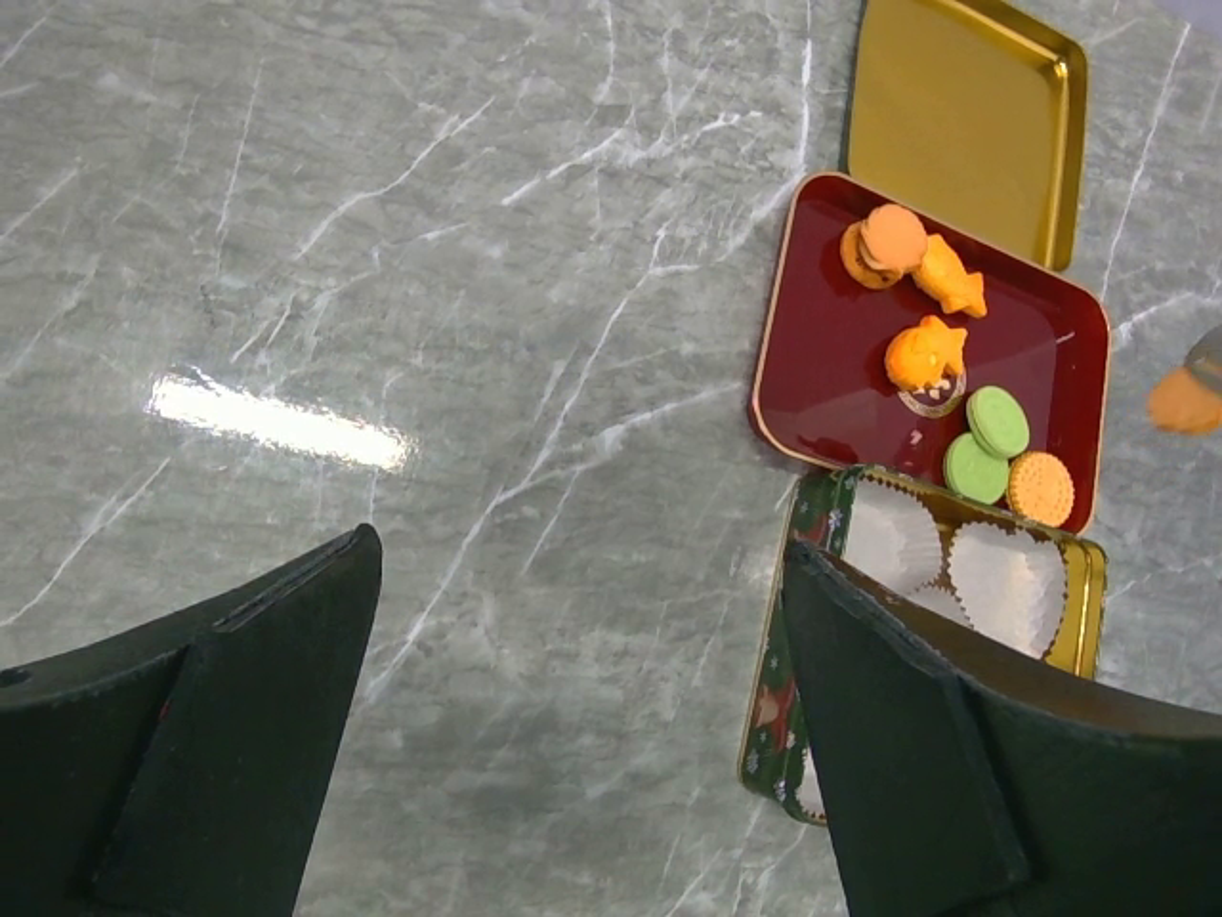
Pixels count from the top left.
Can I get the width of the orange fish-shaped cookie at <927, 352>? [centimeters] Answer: 3.4 cm
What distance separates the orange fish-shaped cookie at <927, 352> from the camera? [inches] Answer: 16.7 in
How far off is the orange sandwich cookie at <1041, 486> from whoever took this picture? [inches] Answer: 17.6 in
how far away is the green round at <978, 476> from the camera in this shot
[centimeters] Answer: 43.7 cm
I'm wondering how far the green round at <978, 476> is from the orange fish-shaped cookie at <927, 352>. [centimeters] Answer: 8.1 cm
